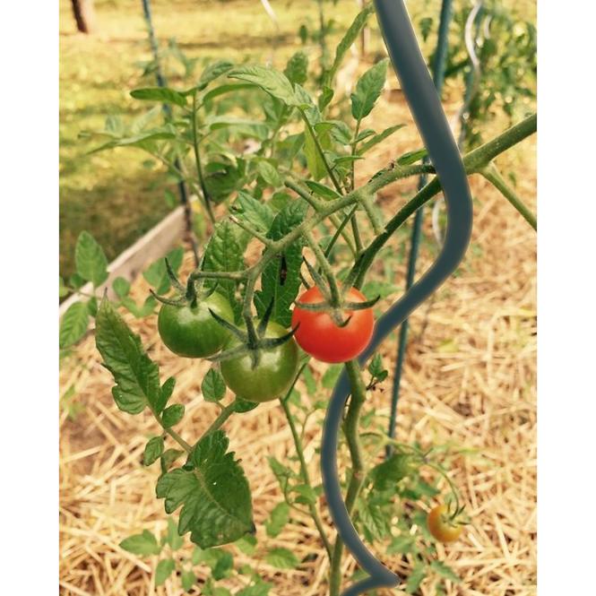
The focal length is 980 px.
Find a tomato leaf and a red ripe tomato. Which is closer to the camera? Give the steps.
Tomato leaf: pixel (282, 267), depth ≈ 56.4 cm
Red ripe tomato: pixel (329, 332), depth ≈ 51.2 cm
Depths: 51.2 < 56.4
Answer: red ripe tomato
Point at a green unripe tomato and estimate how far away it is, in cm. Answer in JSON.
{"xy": [265, 371], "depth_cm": 52.7}
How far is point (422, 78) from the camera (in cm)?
45.5
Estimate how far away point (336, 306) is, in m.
0.515
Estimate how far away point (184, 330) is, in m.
0.546
